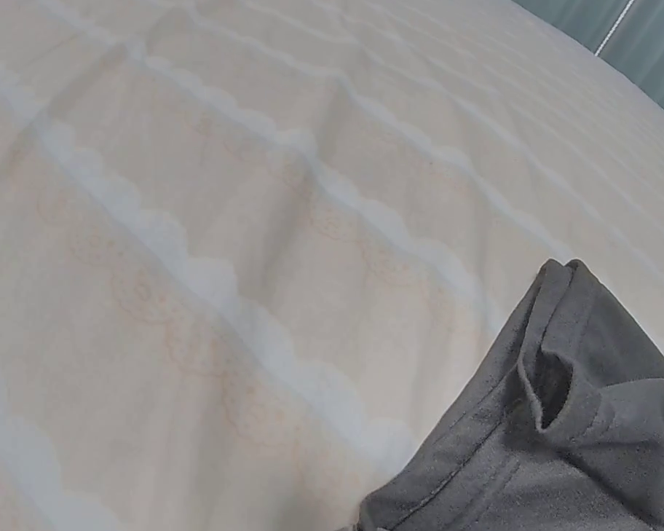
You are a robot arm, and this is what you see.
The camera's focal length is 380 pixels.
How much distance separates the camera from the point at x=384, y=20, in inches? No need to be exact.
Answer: 15 in
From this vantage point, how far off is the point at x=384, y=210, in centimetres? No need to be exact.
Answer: 17 cm
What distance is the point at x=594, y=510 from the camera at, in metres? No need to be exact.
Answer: 0.10 m
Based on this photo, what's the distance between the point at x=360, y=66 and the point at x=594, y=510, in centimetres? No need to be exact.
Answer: 30 cm
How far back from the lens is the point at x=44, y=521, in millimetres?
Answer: 70 mm
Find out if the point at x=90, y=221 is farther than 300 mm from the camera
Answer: no
